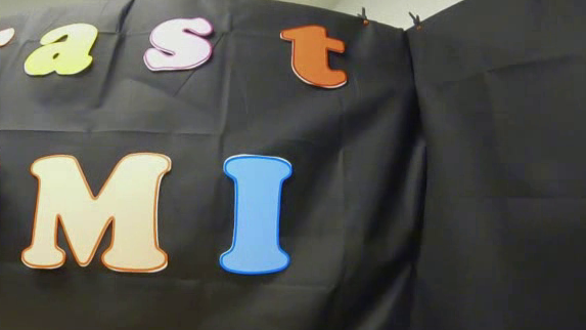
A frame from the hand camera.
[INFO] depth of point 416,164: 39 inches
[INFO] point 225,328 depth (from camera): 27 inches
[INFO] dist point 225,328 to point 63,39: 46 inches
